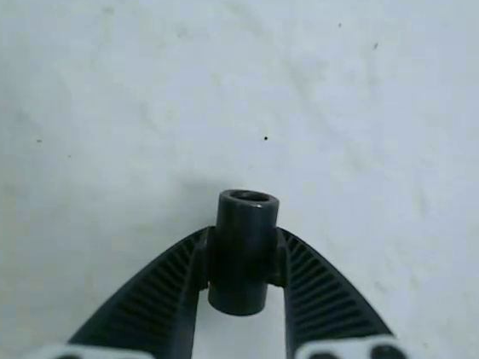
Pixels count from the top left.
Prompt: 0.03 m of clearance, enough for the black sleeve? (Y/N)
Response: Y

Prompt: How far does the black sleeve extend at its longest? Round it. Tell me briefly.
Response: The actual length of the black sleeve is close to 0.04 m.

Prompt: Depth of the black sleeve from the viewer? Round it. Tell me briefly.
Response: The camera is separated from the black sleeve by 0.11 m.

